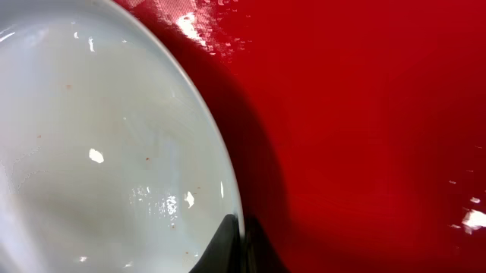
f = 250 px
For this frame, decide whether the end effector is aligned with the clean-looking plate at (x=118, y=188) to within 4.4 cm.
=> No
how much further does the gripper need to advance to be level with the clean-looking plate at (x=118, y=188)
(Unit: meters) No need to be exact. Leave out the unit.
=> 0.03
